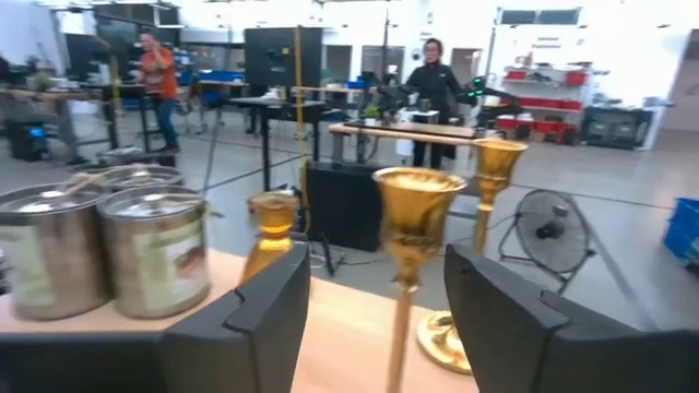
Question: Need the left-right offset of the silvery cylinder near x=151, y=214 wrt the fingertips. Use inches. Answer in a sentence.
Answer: For the fingers to line up with the silvery cylinder near x=151, y=214, the hand should shift 6.2 inches left.

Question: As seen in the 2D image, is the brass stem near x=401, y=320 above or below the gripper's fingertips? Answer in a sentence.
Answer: The brass stem near x=401, y=320 appears below the gripper's fingertips in the 2D image.

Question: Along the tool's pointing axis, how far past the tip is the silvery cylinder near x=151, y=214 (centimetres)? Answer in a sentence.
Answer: Only counting the approach direction, the silvery cylinder near x=151, y=214 is forward of the fingertip plane by 14.7 centimetres.

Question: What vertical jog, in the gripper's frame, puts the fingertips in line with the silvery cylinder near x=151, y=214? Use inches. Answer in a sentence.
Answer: The up/down move of the end effector in its own frame that lines it up with the silvery cylinder near x=151, y=214 is 1.9 inches down.

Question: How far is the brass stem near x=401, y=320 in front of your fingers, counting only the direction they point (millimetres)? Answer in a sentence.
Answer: Depth-wise, along the approach, the brass stem near x=401, y=320 lies in front of the fingers by 45 millimetres.

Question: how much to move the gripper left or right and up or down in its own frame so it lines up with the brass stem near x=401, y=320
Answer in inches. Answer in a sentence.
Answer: The in-plane displacement from the gripper axis to the brass stem near x=401, y=320 amounts to 0.6 inches right and 2.4 inches down.

